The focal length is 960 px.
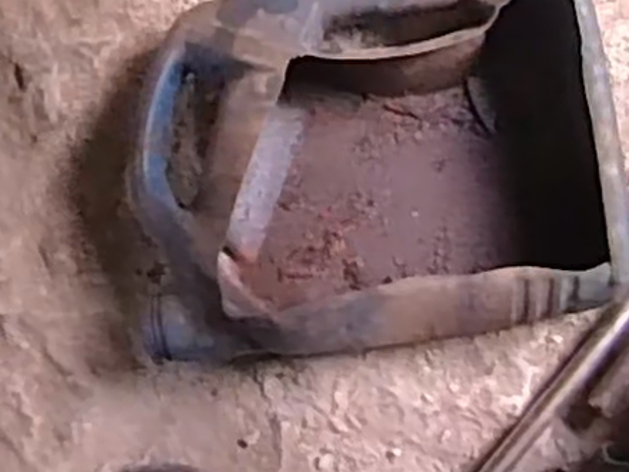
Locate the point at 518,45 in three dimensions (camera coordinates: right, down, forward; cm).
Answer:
(14.1, -13.2, 65.4)

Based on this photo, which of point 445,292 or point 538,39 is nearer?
point 445,292

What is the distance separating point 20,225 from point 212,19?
21.1 cm

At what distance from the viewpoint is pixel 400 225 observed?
66.3cm

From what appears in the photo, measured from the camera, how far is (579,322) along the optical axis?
64.3cm

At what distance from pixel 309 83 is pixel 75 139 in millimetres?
169

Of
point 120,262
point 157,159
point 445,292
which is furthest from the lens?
point 120,262

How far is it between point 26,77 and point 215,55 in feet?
0.524

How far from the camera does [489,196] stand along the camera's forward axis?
66.5 centimetres

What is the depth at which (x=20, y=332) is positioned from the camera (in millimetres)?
711

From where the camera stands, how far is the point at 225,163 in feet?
2.020

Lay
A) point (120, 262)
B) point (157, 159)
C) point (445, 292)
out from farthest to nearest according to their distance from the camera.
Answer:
point (120, 262)
point (157, 159)
point (445, 292)

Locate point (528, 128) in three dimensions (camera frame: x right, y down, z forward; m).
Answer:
(0.150, -0.076, 0.663)

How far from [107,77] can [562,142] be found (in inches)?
12.76

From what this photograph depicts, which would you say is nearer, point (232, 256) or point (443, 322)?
point (443, 322)

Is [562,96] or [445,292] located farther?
[562,96]

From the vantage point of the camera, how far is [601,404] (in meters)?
0.618

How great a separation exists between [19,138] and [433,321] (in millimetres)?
331

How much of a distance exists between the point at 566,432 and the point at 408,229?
0.176 metres

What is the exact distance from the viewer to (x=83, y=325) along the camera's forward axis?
2.302ft

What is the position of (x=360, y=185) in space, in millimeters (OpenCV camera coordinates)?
(33, -35, 669)

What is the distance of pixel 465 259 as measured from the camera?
656mm

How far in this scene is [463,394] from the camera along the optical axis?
0.655 meters
